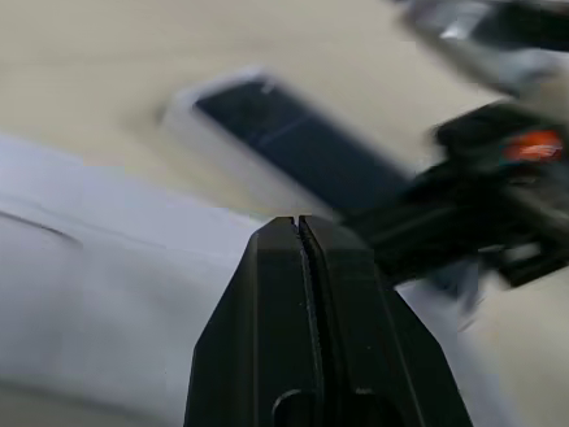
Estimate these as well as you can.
**Question:** please estimate depth for the point at (408,234)
I need it in millimetres. No need to be exact.
**Answer:** Approx. 173 mm

**Question:** depth of the point at (252,166)
I need it in millimetres. No need to be exact.
**Answer:** Approx. 259 mm

**Question:** Estimate how far from the lens the point at (233,187) is. I need it in millimetres. No need to be exact.
**Answer:** Approx. 266 mm

**Question:** Need depth of the point at (500,156) from the camera. I need it in millimetres. No need to be exact.
**Answer:** Approx. 161 mm

**Question:** Quick one: depth of the point at (29,200)? I need it in millimetres. No need to be exact.
**Answer:** Approx. 179 mm

**Question:** In terms of distance to the camera, which is greater: the point at (42,265) or the point at (317,327)?
**Answer:** The point at (42,265)

